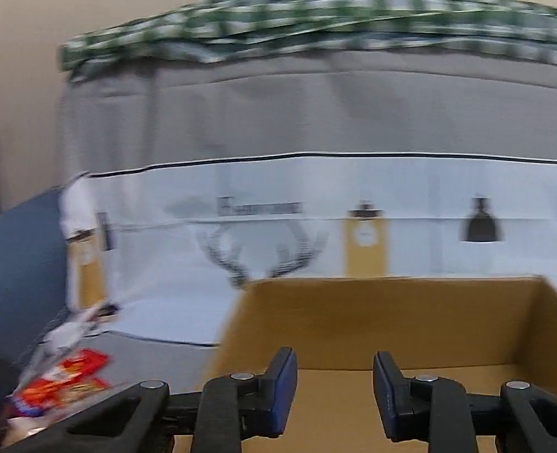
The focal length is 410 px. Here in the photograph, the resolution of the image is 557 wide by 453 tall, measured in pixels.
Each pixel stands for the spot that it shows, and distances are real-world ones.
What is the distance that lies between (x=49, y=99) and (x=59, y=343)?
61.7 cm

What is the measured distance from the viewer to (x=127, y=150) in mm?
628

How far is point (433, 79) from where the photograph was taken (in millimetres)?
546

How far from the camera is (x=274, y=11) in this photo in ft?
1.899

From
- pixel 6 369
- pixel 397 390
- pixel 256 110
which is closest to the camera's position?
pixel 397 390

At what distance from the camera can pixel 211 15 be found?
0.586 m

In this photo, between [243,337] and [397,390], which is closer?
[397,390]

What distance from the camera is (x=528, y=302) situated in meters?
0.331

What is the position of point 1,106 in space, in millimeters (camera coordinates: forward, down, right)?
(854, -319, -719)

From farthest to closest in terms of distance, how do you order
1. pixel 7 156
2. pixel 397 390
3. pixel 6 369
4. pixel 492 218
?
pixel 7 156, pixel 492 218, pixel 6 369, pixel 397 390

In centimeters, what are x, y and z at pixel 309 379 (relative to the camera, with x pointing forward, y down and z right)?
(38.0, 14.8, 2.8)

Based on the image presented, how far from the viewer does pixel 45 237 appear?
0.517 metres

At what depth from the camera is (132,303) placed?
0.598 m

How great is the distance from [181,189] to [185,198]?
15 mm

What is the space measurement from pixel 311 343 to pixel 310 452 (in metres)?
0.111

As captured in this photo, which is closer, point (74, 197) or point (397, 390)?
point (397, 390)

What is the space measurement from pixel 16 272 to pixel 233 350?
0.344 meters

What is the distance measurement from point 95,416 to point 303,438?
0.276m

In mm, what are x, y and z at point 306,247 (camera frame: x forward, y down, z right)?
(578, 30, 39)

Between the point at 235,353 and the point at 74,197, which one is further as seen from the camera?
the point at 74,197

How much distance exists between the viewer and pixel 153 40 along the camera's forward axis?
58.0 centimetres

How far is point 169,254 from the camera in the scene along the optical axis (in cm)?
62.1

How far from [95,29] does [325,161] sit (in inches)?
24.32
